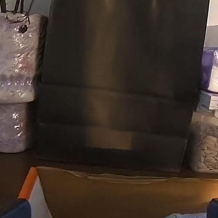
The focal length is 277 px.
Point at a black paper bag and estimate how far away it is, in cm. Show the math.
Pixel: (121, 64)
Edges: (44, 59), (199, 81)
Apparent size = √((199 - 44)² + (81 - 59)²) = 157 px
Actual size ≈ 25.4 cm
Depth = focal length × actual size / apparent size = 277 × 25.4 / 157 = 44.8 cm
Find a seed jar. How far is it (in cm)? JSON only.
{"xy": [217, 144], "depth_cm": 46.8}
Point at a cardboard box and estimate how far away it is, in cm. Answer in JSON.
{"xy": [158, 182], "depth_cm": 29.7}
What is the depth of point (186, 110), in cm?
44.8
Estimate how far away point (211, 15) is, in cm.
51.1
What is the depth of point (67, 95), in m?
0.441
